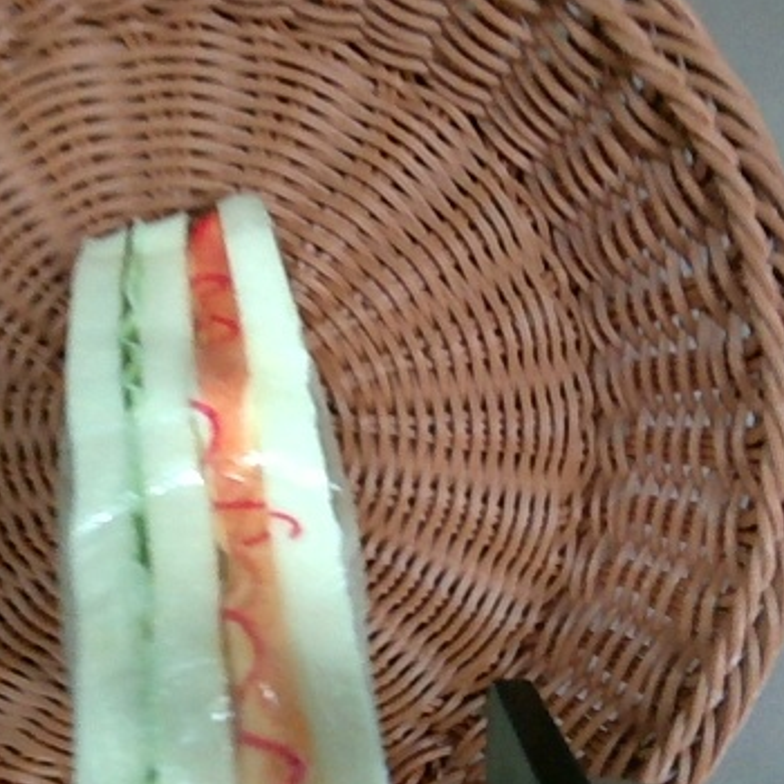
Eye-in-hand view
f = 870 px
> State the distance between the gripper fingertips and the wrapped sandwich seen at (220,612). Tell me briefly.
Measured from the fingertips, the wrapped sandwich seen at (220,612) is 2.4 centimeters away.
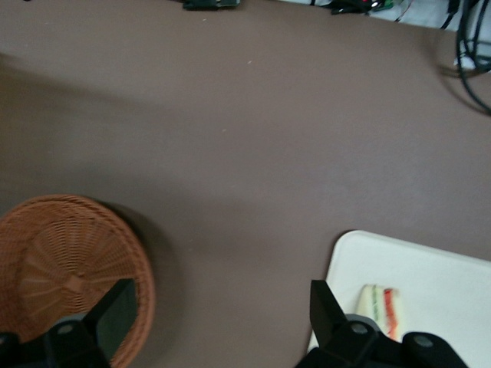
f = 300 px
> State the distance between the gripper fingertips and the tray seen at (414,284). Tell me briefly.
Measured from the fingertips, the tray seen at (414,284) is 39.0 centimeters away.
